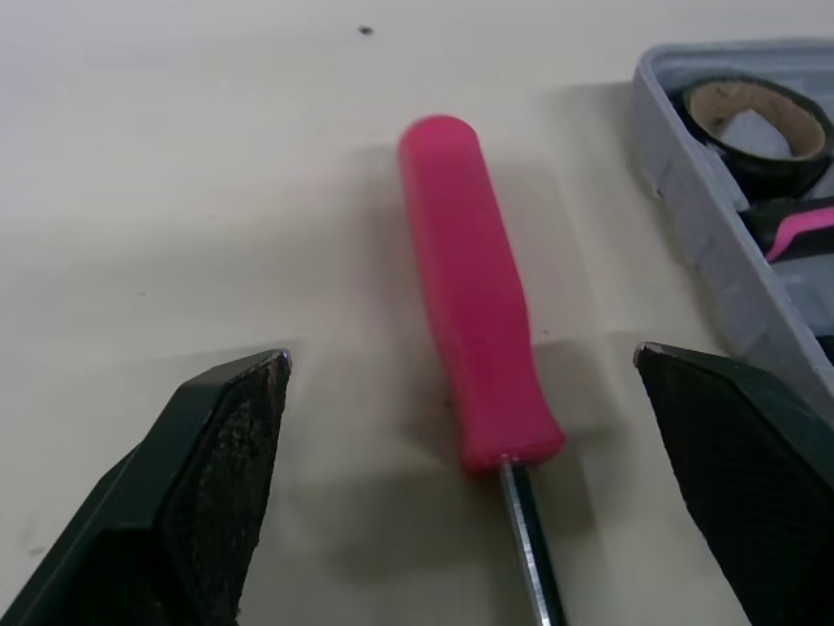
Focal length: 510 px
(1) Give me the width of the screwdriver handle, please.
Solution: 2.0 centimeters
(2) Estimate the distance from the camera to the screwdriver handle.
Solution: 10.0 centimeters
